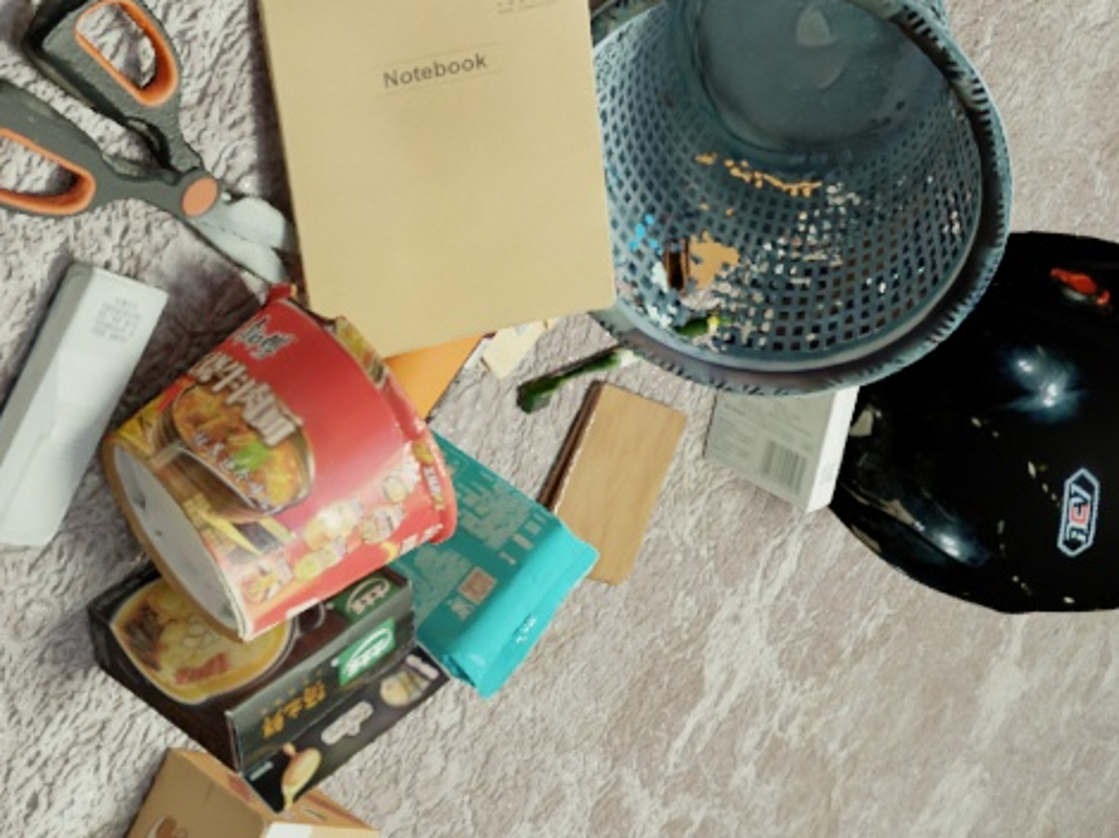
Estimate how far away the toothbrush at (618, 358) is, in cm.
126.1
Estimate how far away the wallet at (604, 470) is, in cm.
128.6
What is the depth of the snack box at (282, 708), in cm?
101.0
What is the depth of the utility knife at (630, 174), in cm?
119.8
